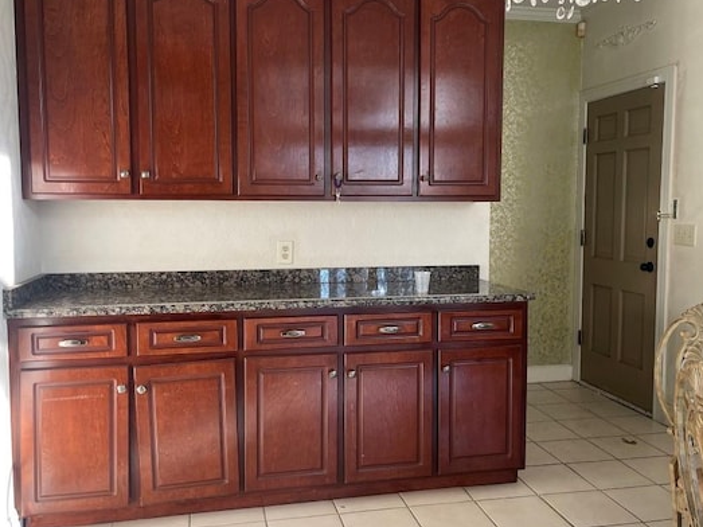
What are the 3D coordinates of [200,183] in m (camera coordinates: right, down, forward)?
(-0.66, -0.35, 2.76)

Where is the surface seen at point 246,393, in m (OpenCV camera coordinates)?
(-0.44, 0.54, 2.62)

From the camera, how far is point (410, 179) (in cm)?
298

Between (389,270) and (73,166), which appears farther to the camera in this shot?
(389,270)

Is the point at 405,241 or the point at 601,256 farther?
the point at 601,256

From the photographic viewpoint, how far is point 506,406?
2886 millimetres

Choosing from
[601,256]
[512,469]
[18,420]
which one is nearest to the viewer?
[18,420]

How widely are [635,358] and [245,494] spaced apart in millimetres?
2686

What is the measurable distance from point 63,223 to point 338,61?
1.48 meters

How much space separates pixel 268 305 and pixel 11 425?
42.5 inches

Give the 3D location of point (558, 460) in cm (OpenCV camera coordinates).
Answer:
(107, 102, 324)

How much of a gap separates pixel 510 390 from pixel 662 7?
8.28ft

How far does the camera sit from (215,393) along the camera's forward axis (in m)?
2.59

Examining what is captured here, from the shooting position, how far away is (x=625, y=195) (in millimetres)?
4055

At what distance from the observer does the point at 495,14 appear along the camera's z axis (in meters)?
3.00

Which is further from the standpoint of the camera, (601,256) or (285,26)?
(601,256)

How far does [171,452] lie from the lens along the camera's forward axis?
2.57 metres

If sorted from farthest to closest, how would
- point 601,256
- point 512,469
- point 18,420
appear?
point 601,256 → point 512,469 → point 18,420

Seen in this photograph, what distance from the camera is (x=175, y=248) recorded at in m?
3.07

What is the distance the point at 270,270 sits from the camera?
315cm

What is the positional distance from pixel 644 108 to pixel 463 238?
5.01 ft

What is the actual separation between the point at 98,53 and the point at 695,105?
3.08 meters

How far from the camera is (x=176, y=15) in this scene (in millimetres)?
2671
